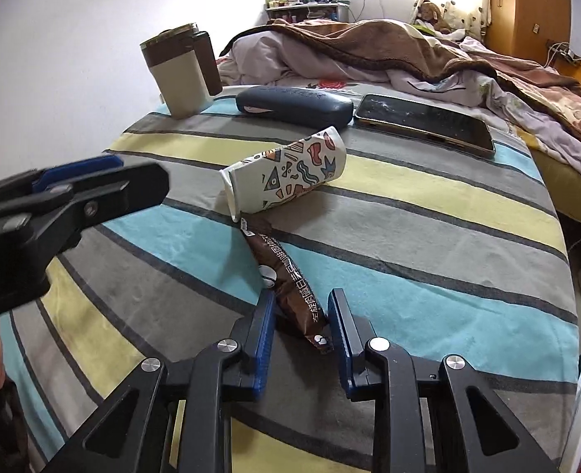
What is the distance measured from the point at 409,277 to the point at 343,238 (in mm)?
47

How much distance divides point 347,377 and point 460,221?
13.8 centimetres

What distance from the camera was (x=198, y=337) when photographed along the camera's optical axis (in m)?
0.124

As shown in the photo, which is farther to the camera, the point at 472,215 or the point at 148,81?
the point at 148,81

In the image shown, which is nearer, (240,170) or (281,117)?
(240,170)

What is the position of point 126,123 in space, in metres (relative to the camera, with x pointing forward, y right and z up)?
(1.082, -0.899, 0.612)

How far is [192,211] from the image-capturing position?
7.33 inches

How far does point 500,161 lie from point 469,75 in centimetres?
53.2

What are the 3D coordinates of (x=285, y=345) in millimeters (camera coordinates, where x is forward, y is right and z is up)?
(118, -3, -54)

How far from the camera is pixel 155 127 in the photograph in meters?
0.311

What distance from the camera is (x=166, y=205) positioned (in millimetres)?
195

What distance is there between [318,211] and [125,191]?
0.123m

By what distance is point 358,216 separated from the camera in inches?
6.43

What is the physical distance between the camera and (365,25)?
0.570 metres

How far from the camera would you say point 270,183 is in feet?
0.487

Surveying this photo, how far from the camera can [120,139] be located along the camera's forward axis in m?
0.317

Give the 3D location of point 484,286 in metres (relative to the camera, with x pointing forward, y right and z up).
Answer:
(0.115, 0.113, -0.030)

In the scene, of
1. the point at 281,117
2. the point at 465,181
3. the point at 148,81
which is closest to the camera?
the point at 465,181

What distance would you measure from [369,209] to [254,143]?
13.5cm

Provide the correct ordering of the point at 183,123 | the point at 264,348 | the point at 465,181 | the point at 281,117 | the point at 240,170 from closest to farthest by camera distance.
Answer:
the point at 264,348 → the point at 240,170 → the point at 465,181 → the point at 281,117 → the point at 183,123

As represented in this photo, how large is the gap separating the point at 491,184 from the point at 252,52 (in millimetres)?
654

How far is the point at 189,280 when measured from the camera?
0.148m

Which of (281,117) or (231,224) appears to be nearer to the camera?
(231,224)
